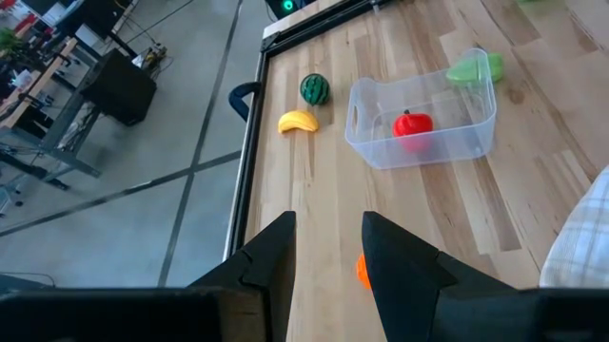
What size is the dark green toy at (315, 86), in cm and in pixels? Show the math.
Real size ≈ 6.2 cm
Opposite edges: (315, 73), (315, 104)
Apparent size = 104 − 73 = 31 px
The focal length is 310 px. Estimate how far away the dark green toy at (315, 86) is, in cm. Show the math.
Depth = focal length × real size / apparent size = 310 × 6.2 / 31 = 62.0 cm
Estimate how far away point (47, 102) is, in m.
3.043
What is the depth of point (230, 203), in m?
1.921
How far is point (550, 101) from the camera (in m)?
0.418
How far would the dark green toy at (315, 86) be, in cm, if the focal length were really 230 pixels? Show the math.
Depth = focal length × real size / apparent size = 230 × 6.2 / 31 = 46.0 cm
